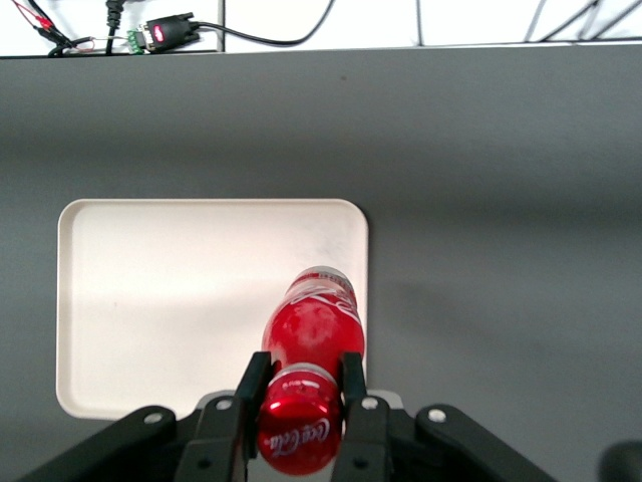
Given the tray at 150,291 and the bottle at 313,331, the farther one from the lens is the tray.
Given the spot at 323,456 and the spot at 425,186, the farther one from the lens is the spot at 425,186.
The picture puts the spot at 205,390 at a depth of 44.8 cm.
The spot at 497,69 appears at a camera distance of 42.7 cm.
